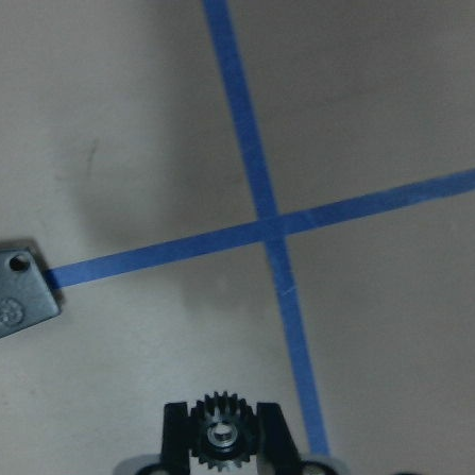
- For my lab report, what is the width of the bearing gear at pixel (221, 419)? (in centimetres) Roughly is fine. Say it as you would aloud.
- Two centimetres.
